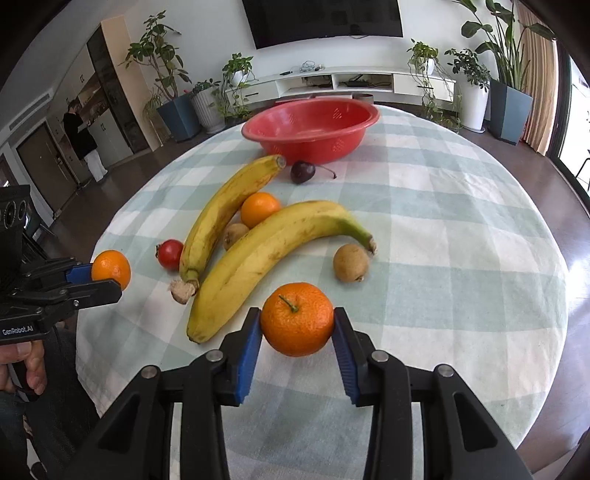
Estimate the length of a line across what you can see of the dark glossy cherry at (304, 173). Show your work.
True size ≈ 2.6 cm
Endpoints: (290, 171), (313, 175)
Apparent size = sqrt((313 - 290)^2 + (175 - 171)^2) = 23 px
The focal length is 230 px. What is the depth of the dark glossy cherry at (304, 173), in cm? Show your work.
Depth = focal length * true size / apparent size = 230 * 2.6 / 23 = 26.0 cm
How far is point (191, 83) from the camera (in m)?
1.697
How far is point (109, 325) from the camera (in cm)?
17.5
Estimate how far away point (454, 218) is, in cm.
17.7
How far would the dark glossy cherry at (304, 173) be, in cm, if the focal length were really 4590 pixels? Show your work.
Depth = focal length * true size / apparent size = 4590 * 2.6 / 23 = 518.9 cm
